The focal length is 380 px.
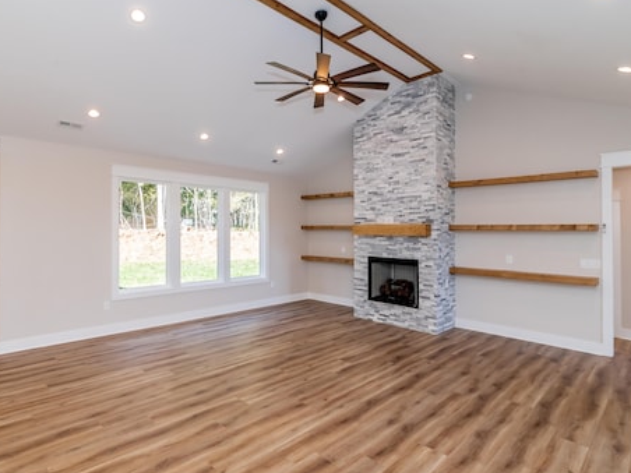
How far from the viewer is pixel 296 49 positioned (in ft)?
14.8

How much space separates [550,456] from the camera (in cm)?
271

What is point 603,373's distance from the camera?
14.3ft

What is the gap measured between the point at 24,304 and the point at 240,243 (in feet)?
12.2

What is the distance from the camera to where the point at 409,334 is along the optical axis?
5.75 metres

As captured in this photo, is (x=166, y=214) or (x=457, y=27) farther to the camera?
(x=166, y=214)

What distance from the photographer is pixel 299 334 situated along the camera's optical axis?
5.68m

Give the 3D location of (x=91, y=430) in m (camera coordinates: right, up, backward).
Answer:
(-1.76, -1.52, -2.84)

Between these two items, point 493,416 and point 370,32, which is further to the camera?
point 370,32

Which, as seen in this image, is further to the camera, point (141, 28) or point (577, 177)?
point (577, 177)

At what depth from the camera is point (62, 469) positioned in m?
2.35

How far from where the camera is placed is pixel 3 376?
3.83 m

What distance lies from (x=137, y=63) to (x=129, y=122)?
46.7 inches

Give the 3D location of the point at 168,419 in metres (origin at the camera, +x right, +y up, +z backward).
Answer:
(-1.23, -1.52, -3.06)

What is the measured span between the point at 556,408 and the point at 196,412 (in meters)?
3.17

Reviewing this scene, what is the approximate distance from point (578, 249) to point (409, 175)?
7.95ft

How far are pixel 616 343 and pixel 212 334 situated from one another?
572 centimetres

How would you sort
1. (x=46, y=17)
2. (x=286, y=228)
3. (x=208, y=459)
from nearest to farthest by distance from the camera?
1. (x=208, y=459)
2. (x=46, y=17)
3. (x=286, y=228)

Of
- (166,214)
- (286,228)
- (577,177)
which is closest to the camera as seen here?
(577,177)

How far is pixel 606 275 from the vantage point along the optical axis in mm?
4949

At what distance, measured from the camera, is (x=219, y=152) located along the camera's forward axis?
20.9 feet

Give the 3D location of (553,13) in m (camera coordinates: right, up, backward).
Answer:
(1.72, 1.62, -2.87)

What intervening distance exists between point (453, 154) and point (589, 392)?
370 cm
